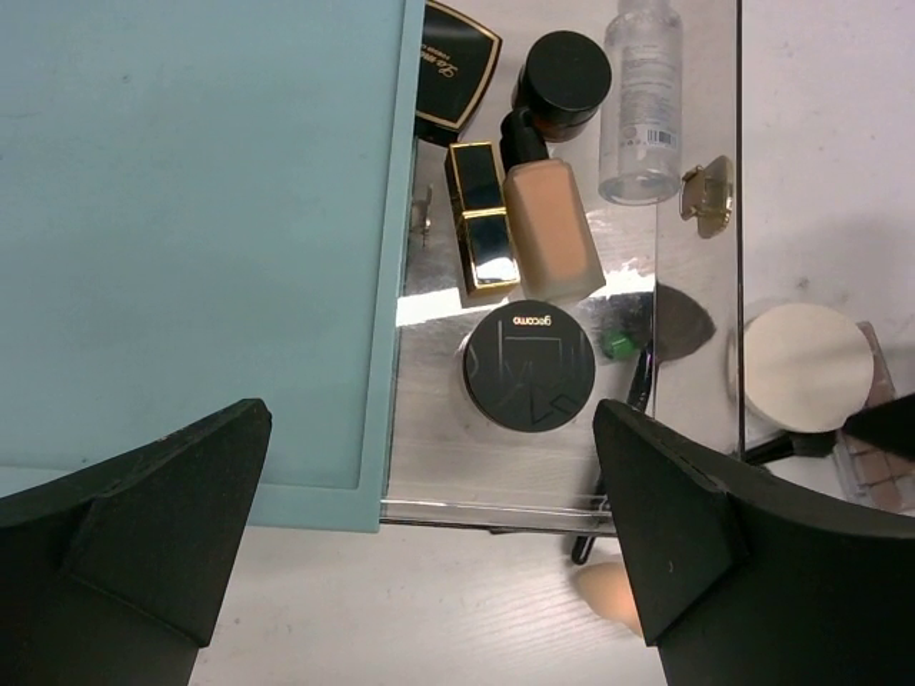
[request] do i go right to grab the black round compact?
A: No B: Yes
[reply] B: Yes
[request] In the direction the gripper is pointing, how far off is the beige bottle?
A: 27.7 cm B: 13.8 cm
[reply] B: 13.8 cm
[request] What side-to-side motion aligns the claw with the black jar?
A: 5.7 cm to the left B: 5.7 cm to the right
[reply] B: 5.7 cm to the right
[request] How far away from the fingertips is the small gold clip?
A: 87.8 cm B: 19.1 cm C: 8.9 cm D: 40.9 cm
[reply] B: 19.1 cm
[request] How far are the gripper fingertips from the teal box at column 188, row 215?
A: 13.2 cm B: 36.7 cm C: 22.0 cm
[reply] A: 13.2 cm
[request] Robot, how far forward along the tool axis is the gold lipstick from your fingertips?
A: 28.1 cm B: 7.1 cm C: 14.1 cm D: 55.7 cm
[reply] C: 14.1 cm
[request] In this picture, the gold lipstick is left of the gripper or right?
A: left B: right
[reply] B: right
[request] How much more must the gripper move forward for its fingers to be level with the black jar?
A: 10.9 cm B: 5.9 cm C: 37.4 cm D: 20.2 cm
[reply] D: 20.2 cm
